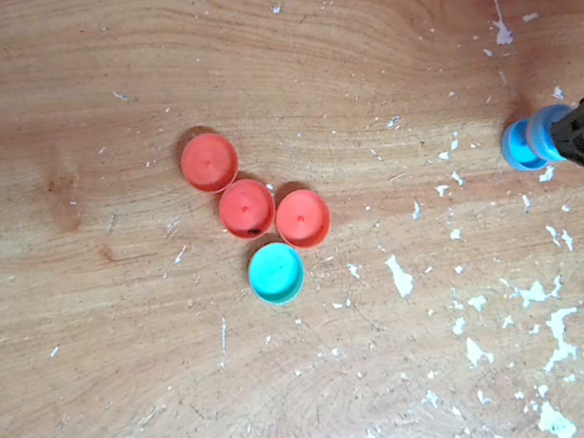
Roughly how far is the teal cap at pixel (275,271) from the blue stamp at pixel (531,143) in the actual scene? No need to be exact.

about 6 inches

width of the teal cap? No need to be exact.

about 1 inch

